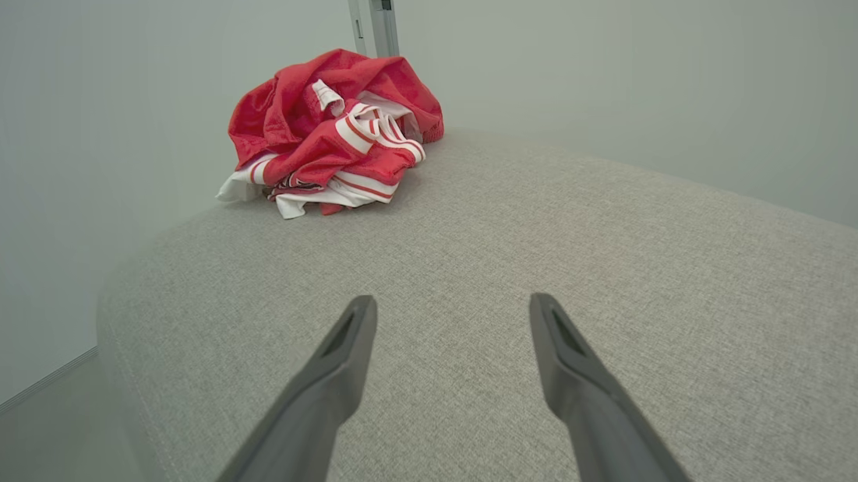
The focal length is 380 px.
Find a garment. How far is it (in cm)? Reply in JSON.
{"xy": [333, 125], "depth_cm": 32.7}
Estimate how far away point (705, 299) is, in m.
0.234
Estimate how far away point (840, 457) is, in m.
0.157
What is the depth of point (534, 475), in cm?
17.0
